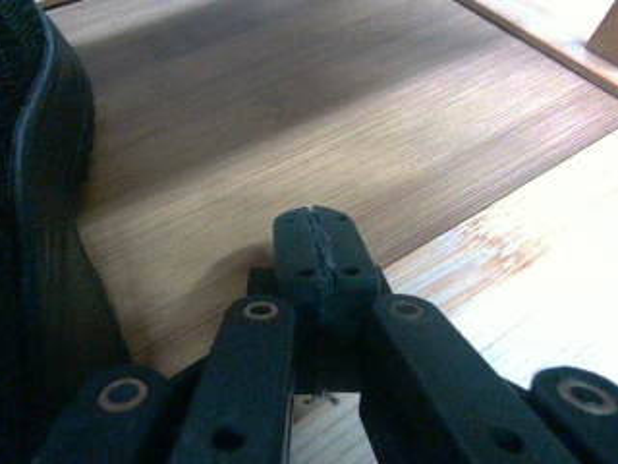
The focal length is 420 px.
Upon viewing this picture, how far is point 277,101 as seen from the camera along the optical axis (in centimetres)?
15.7

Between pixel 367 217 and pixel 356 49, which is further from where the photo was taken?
pixel 356 49

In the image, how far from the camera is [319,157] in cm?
14.3

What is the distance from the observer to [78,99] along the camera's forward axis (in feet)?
0.431

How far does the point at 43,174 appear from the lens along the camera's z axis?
0.086m

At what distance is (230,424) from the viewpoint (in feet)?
0.159

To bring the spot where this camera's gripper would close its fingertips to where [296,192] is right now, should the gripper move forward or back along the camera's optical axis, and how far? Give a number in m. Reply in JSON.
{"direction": "forward", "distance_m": 0.023}

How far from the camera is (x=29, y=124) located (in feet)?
0.277

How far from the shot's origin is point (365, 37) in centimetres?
18.1

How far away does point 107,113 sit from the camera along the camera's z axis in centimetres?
15.1

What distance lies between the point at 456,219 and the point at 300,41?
103 millimetres

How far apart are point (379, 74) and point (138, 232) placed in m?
0.110

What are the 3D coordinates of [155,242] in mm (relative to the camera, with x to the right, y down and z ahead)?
(-46, 3, 122)

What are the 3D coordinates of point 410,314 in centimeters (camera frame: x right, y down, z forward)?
(1.7, 1.4, 7.3)

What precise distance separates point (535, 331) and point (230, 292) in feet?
0.265

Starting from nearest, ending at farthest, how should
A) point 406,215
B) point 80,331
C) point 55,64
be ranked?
1. point 80,331
2. point 55,64
3. point 406,215

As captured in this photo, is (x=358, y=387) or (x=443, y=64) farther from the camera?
(x=443, y=64)

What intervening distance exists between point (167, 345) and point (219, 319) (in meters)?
0.015

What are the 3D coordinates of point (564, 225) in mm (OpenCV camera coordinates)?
(76, -2, 132)

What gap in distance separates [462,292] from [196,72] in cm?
12.8

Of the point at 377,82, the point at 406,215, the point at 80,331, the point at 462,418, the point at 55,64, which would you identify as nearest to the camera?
the point at 462,418

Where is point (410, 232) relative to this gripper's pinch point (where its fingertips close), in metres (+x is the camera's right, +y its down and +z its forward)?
(0.030, -0.002, 0.016)

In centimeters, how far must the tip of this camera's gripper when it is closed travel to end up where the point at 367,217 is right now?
2.7

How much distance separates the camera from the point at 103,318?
9.8 centimetres

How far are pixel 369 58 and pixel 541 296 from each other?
0.361 ft

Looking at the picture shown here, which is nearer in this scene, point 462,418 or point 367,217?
point 462,418

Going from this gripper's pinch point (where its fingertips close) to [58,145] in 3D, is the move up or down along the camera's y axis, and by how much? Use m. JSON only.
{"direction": "up", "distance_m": 0.024}
